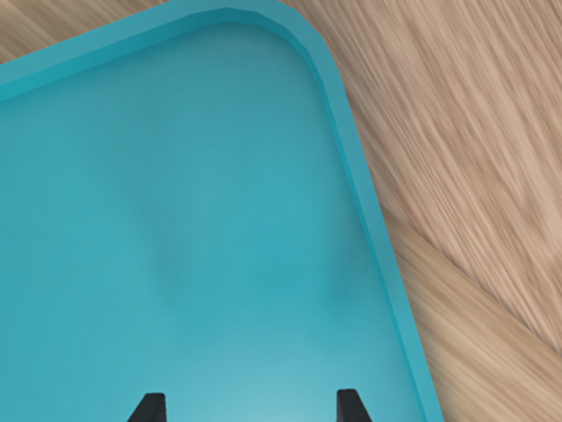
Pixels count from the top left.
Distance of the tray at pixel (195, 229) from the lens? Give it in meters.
0.164 metres

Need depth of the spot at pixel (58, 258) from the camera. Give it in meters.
0.167 metres

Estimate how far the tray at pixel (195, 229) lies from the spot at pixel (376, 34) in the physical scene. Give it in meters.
0.106 metres

